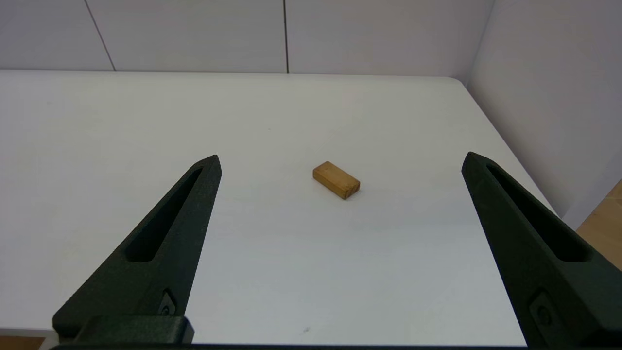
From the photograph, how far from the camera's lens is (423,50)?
2.038 feet

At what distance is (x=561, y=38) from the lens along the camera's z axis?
0.41 metres

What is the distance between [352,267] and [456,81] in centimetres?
55.1

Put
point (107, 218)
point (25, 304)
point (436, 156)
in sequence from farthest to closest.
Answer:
point (436, 156), point (107, 218), point (25, 304)

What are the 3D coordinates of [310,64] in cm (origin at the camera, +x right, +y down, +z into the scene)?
(5.9, -25.5, 65.4)

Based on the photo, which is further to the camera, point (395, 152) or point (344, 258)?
point (395, 152)

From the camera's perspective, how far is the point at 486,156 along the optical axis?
467mm

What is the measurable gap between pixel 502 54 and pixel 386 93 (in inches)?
8.37

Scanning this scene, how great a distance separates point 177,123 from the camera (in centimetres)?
52.7

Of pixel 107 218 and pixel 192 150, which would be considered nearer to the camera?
pixel 107 218

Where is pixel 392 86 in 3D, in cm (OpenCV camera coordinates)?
(22.6, -20.4, 63.4)

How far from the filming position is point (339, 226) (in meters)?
0.37

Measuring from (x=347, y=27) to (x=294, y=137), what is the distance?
0.902 feet

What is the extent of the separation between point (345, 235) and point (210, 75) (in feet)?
1.57

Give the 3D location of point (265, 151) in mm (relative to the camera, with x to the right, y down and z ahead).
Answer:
(-25, -51, 470)

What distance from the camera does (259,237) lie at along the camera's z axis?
1.170ft

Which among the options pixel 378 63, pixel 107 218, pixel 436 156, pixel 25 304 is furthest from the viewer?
pixel 378 63

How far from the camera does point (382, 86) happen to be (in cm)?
63.4

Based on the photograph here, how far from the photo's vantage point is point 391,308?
0.971 ft

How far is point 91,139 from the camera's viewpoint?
19.38 inches

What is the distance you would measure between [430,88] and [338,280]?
1.632 feet

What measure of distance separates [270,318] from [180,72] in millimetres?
572
